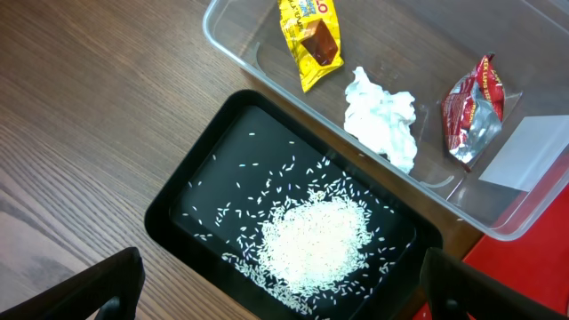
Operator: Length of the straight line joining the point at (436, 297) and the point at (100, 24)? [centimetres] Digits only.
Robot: 41
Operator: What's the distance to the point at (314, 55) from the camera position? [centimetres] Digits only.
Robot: 30
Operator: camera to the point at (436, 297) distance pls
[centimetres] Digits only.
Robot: 9
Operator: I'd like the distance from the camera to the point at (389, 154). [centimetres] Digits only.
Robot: 29
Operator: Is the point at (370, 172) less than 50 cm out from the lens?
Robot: yes
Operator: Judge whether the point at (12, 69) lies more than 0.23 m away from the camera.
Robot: yes
